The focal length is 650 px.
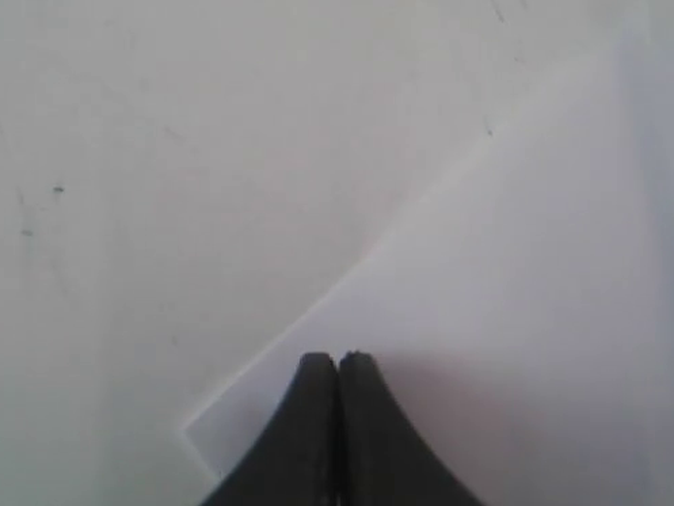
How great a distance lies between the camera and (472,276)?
0.135 m

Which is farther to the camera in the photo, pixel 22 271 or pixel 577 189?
pixel 577 189

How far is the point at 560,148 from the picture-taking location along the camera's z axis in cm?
15.4

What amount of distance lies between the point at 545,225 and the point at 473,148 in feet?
0.079

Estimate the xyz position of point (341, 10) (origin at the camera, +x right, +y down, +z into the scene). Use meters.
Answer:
(0.001, -0.049, 0.132)

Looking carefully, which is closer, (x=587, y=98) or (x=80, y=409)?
(x=80, y=409)

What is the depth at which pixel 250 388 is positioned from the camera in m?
0.108

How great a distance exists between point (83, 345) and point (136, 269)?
0.045 feet

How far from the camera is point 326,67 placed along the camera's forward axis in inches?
5.01

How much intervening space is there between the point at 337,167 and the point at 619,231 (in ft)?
0.248

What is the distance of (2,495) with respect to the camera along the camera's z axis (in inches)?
3.52

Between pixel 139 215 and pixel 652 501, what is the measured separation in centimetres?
12.4

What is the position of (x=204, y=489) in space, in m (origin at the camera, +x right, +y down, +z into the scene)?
(-0.020, 0.036, 0.102)

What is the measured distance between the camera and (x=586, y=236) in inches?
6.00

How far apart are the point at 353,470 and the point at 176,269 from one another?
43 millimetres

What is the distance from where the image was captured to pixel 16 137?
98mm

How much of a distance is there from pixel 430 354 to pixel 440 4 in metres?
0.077

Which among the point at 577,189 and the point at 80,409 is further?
the point at 577,189

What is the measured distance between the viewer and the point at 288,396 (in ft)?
0.323

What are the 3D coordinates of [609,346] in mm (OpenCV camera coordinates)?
(61, 21, 149)

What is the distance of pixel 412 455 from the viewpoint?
0.279ft
